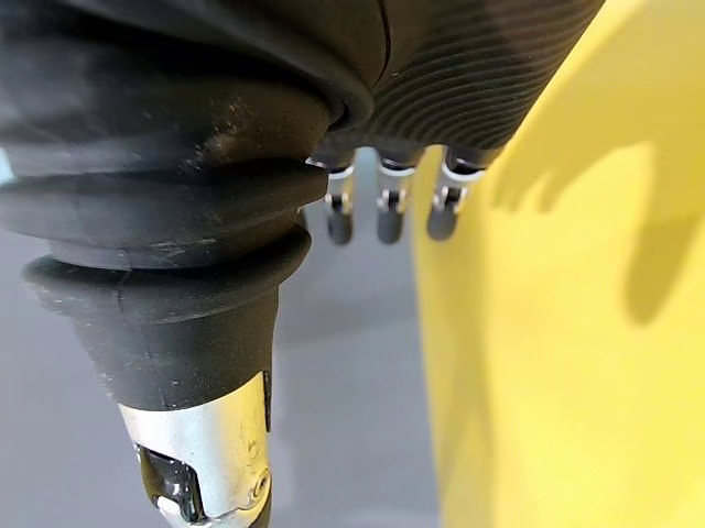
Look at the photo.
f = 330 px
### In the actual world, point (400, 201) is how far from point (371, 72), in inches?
My estimate is 4.6 in.

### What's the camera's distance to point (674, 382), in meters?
Roughly 0.089 m.

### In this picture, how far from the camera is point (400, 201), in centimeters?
Looks like 17.8 cm.

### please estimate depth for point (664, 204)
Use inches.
5.1 in or so.

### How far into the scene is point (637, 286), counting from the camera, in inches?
The depth is 4.0 in.

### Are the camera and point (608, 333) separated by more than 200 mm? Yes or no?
no

